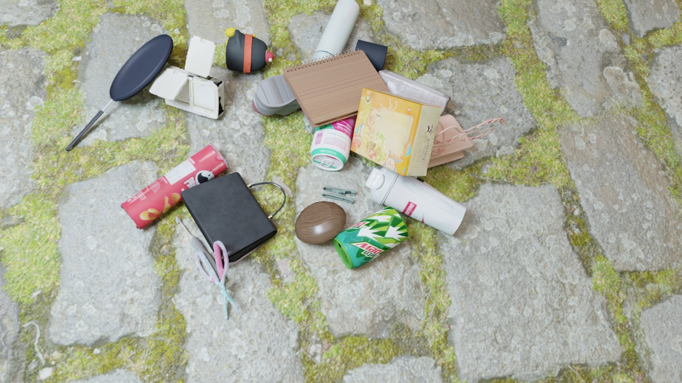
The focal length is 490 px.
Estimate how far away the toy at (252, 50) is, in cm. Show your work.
Edge pixels: (226, 55), (273, 56)
True size parallel to the image plane ~ 11.8 cm
Size in the image = sqrt((273 - 226)**2 + (56 - 55)**2) = 47 px
Depth = focal length * true size / size in the image = 490 * 11.8 / 47 = 123.0 cm
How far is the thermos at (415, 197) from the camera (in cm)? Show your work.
Edge pixels: (368, 177), (462, 219)
True size parallel to the image plane ~ 22.8 cm
Size in the image = sqrt((462 - 368)**2 + (219 - 177)**2) = 103 px
Depth = focal length * true size / size in the image = 490 * 22.8 / 103 = 108.5 cm
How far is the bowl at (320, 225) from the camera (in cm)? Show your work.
Edge pixels: (295, 222), (345, 222)
True size parallel to the image plane ~ 10.8 cm
Size in the image = 345 - 295 = 50 px
Depth = focal length * true size / size in the image = 490 * 10.8 / 50 = 105.8 cm
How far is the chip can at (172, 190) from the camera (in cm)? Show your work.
Edge pixels: (130, 217), (220, 154)
True size parallel to the image plane ~ 24.0 cm
Size in the image = sqrt((220 - 130)**2 + (217 - 154)**2) = 110 px
Depth = focal length * true size / size in the image = 490 * 24.0 / 110 = 106.9 cm
